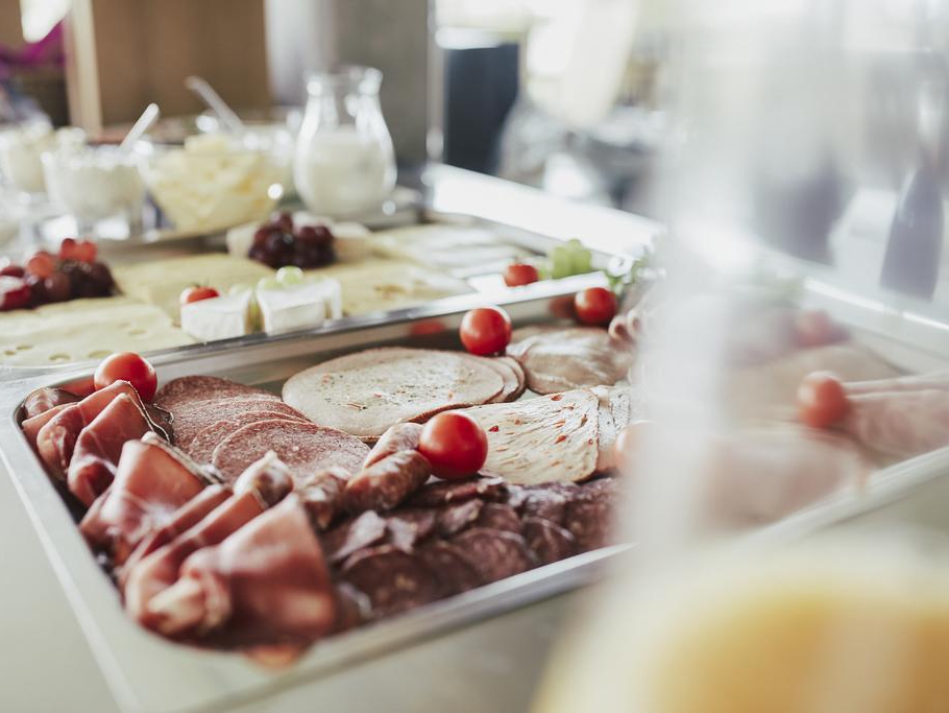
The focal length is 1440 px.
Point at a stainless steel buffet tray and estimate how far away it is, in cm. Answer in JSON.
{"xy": [440, 204], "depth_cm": 108.0}
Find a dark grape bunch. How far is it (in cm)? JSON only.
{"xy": [31, 279], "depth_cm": 86.3}
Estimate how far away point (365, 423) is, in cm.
69.9
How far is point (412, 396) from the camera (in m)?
0.72
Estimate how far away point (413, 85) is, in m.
1.23
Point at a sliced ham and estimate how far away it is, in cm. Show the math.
Location: (393, 388)
Endpoints: (284, 399), (510, 375)
Size in pixels = √((510 - 284)² + (399 - 375)²) = 227 px
True size ≈ 11.6 cm
Distance = focal length · true size / size in pixels = 1440 · 11.6 / 227 = 73.6 cm
